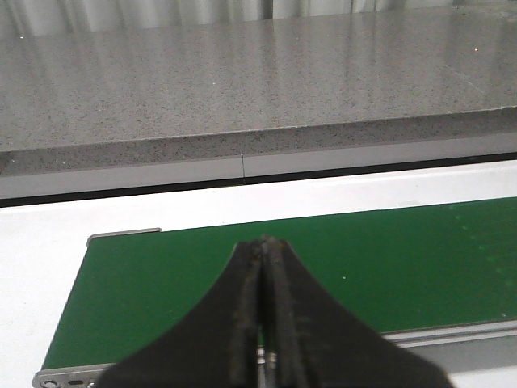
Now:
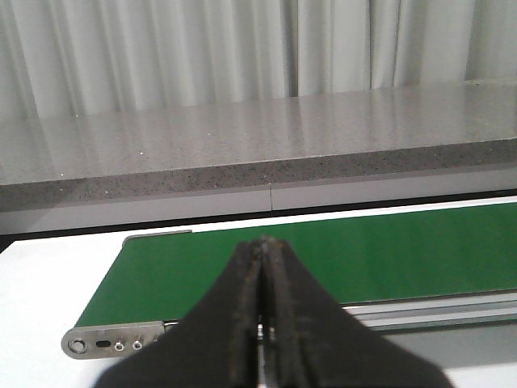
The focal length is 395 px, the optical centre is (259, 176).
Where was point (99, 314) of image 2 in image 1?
[68, 350]
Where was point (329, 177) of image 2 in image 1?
[304, 147]
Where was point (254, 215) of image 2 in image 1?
[225, 182]
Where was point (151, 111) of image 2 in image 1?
[107, 34]
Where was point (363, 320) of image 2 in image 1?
hidden
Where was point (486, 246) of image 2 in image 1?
[456, 261]
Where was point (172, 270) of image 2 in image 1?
[142, 286]
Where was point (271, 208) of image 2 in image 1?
[243, 174]
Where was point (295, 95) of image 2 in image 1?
[269, 17]
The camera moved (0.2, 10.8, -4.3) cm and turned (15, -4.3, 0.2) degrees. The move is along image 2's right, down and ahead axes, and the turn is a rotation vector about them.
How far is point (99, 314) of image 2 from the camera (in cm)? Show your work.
Same point in image 1: (68, 350)
Lens distortion: small
With the camera's turn undone = (68, 350) rotated by (-15, 4.3, -0.2) degrees = (76, 484)
Disparity in y = 484 − 314 = 170 px
Pixels from centre = 484 − 176 = 308 px
Depth = (focal length × move down − pixels from centre × move ahead) ÷ disparity = (395 × 10.8 − 308 × (-4.3)) ÷ 170 = (4266 − (-1324.4)) ÷ 170 = 5590.4 ÷ 170 = 32.9 cm
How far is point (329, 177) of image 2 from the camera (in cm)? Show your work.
Same point in image 1: (304, 147)
Lens distortion: small
With the camera's turn undone = (304, 147) rotated by (-15, 4.3, -0.2) degrees = (336, 251)
Disparity in y = 251 − 177 = 74 px
Pixels from centre = 251 − 176 = 75 px
Depth = (focal length × move down − pixels from centre × move ahead) ÷ disparity = (395 × 10.8 − 75 × (-4.3)) ÷ 74 = (4266 − (-322.5)) ÷ 74 = 4588.5 ÷ 74 = 62.0 cm
